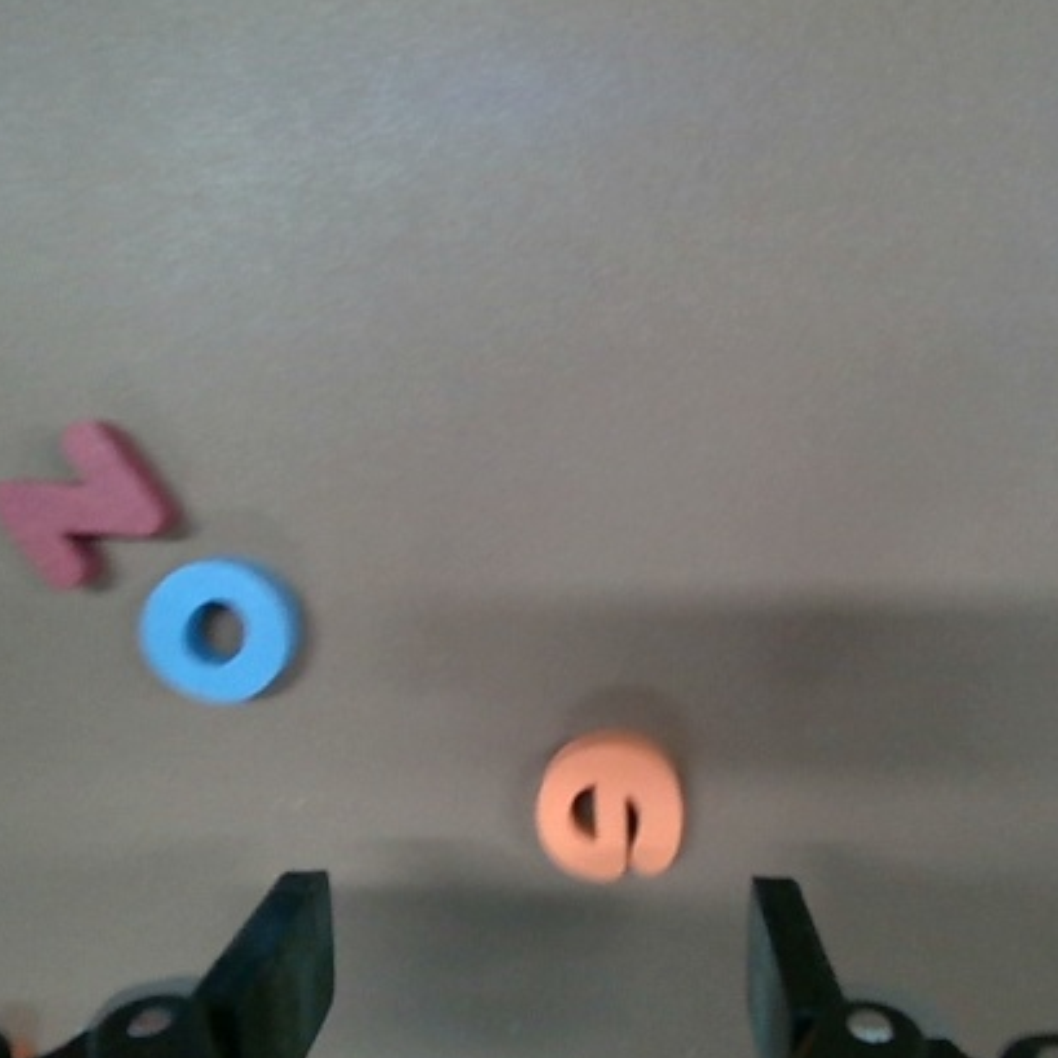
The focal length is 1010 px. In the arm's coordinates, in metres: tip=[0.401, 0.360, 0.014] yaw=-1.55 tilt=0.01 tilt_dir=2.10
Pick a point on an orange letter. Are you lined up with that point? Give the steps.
Orange letter: pixel (614, 772)
Where the gripper would land: (554, 860)
Error right in the picture ≈ 0.011 m
Error up in the picture ≈ 0.020 m
Picture right, in the arm's axes = (cos(yaw), sin(yaw)) = (cos(-1.55), sin(-1.55)) = (0.021, -1.000)
Picture up, in the arm's axes = (-sin(yaw), cos(yaw)) = (1.000, 0.021)
Move = error right × picture right + error up × picture up = 0.011 × (0.021, -1.000) + 0.020 × (1.000, 0.021) = (0.020, -0.011) m
New position = tip + move = (0.401, 0.360) + (0.020, -0.011) = (0.421, 0.349) m
Distance to move = √(0.020² + (-0.011)²) = 0.023 m
Lined up (within 0.02 m)? 0.023 ≥ 0.02, so no
